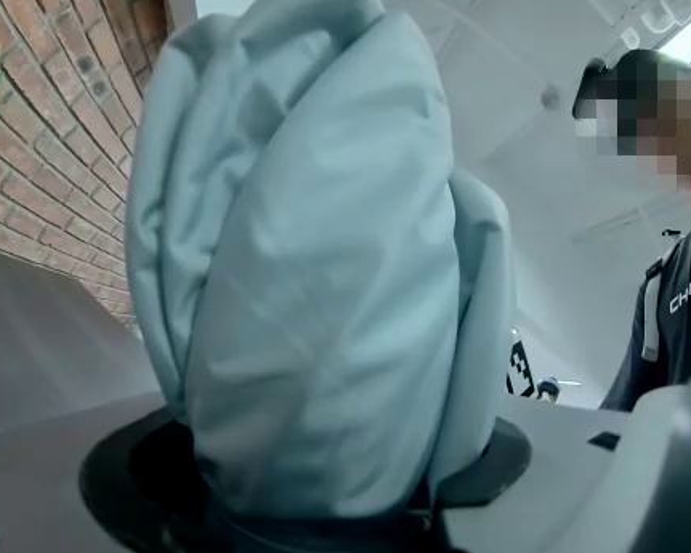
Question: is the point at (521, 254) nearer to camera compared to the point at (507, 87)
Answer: no

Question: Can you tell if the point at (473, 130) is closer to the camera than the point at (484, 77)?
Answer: no

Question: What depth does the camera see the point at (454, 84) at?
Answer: The point at (454, 84) sits about 1.68 metres away.

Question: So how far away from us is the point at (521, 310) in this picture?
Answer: Approximately 2.03 metres.

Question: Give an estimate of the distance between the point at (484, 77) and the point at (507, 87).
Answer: 0.20 metres or so.

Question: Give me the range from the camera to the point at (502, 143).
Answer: I'd estimate 1.90 metres.

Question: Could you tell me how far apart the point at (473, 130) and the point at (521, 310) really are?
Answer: Straight line: 1.73 metres.

